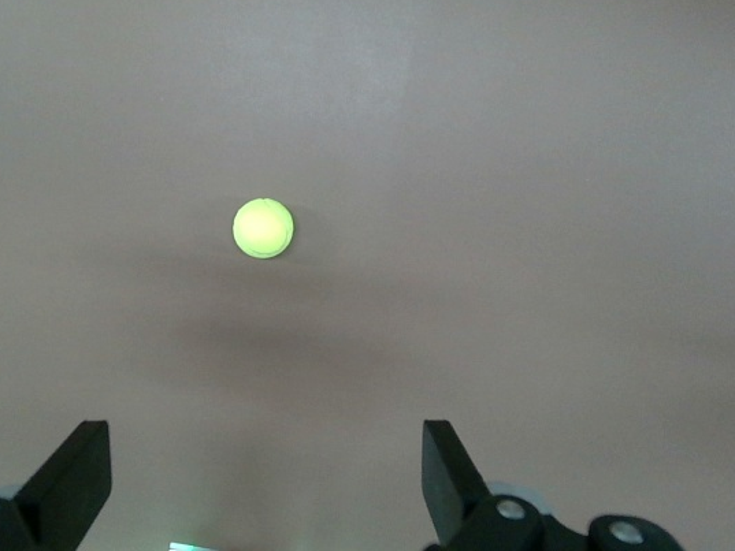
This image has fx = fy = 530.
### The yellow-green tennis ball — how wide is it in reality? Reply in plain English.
I'd put it at 6.5 cm.

